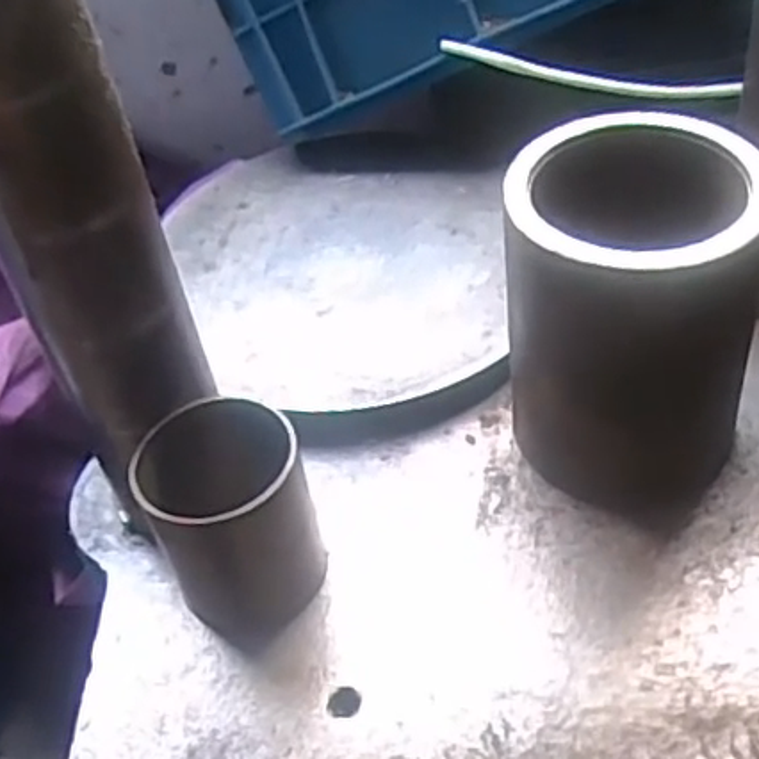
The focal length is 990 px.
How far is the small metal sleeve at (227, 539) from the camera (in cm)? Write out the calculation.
Edges: (183, 407), (291, 623)
Physical size ≈ 10.8 cm
Apparent size = √((291 - 183)² + (623 - 407)²) = 241 px
Depth = focal length × physical size / apparent size = 990 × 10.8 / 241 = 44.4 cm
